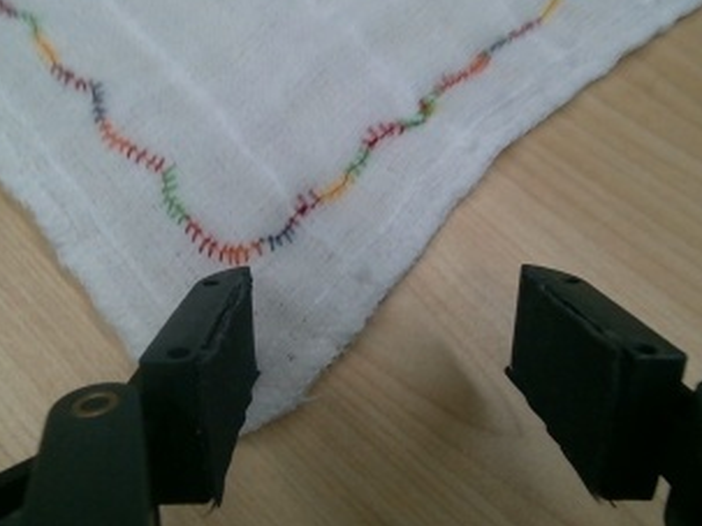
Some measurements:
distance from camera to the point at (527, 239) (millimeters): 134
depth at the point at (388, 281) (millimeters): 124
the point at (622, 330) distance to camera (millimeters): 72
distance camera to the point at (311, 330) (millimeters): 118
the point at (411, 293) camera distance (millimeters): 124
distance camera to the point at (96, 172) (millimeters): 126
